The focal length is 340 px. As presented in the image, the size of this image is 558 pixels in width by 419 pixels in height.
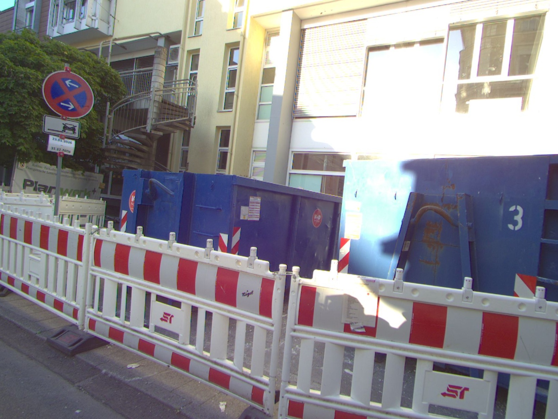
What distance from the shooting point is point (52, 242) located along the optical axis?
149 inches

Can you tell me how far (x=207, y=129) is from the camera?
1264 centimetres

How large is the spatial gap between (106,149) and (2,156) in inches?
102

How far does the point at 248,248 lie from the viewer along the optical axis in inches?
171

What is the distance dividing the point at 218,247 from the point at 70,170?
8.67 meters

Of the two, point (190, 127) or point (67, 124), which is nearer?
point (67, 124)

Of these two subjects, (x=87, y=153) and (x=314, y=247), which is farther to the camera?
(x=87, y=153)

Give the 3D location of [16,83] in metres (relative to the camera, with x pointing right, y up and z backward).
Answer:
(-6.07, 2.79, -8.35)

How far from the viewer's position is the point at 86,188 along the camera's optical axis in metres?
11.4

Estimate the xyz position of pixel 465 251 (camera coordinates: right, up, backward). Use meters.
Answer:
(1.64, -0.36, -2.94)

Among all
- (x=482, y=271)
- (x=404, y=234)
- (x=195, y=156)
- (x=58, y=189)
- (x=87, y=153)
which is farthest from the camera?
(x=195, y=156)

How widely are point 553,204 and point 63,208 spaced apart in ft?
32.2

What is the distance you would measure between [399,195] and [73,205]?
28.7ft

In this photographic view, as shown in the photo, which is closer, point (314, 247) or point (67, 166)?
point (314, 247)

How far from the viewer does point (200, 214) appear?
432 cm

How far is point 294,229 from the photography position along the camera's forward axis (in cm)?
502

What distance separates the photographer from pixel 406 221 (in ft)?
10.9

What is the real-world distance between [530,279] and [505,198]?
0.68m

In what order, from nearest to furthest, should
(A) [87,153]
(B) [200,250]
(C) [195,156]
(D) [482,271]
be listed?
(D) [482,271] < (B) [200,250] < (A) [87,153] < (C) [195,156]

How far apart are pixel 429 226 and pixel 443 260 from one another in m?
0.34

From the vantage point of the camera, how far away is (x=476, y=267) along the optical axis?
2.99m

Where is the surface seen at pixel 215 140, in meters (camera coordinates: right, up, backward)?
(-2.27, 2.36, -12.48)

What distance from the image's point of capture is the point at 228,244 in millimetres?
4015
